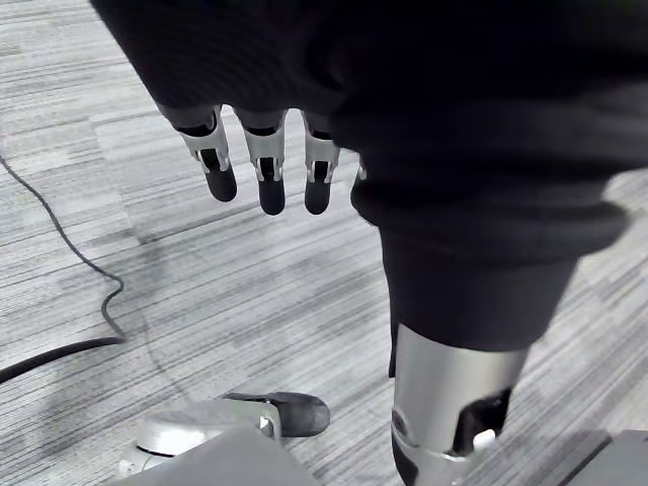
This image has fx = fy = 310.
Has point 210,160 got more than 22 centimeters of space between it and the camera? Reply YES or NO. NO
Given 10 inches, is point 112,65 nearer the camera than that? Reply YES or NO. NO
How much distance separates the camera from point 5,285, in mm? 497 millimeters
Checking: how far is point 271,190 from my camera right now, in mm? 173 millimeters
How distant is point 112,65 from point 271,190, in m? 0.783 meters
